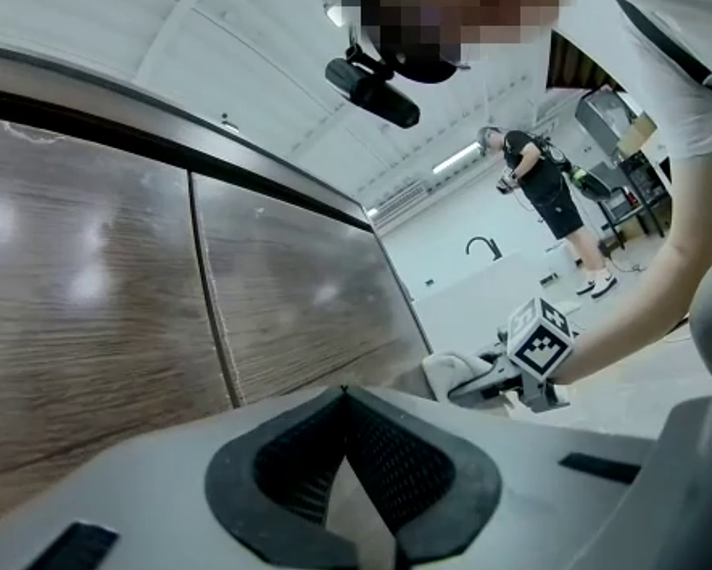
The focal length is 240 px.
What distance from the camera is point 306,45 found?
1.633m

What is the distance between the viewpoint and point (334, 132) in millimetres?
2637

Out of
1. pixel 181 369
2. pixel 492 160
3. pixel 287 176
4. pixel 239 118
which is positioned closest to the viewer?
pixel 181 369

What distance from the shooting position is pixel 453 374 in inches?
13.82

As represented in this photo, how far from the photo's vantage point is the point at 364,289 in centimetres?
34.9

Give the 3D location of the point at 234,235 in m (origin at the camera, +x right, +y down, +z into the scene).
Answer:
(-0.105, -0.042, 0.192)

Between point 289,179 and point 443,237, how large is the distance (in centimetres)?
510.6

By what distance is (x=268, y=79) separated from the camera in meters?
1.817

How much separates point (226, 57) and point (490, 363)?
270.3 centimetres

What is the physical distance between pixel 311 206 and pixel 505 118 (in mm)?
5043

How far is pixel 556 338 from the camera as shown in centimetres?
25.0

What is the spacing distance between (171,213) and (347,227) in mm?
288

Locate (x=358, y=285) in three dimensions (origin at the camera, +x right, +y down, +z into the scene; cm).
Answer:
(0.3, 0.1, 34.0)

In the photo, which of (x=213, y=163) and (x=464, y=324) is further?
(x=464, y=324)

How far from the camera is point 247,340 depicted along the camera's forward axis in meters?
0.160

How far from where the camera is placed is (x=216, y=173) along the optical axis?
21.4 centimetres

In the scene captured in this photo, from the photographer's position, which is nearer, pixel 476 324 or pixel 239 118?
pixel 476 324

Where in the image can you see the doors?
(36, 311)
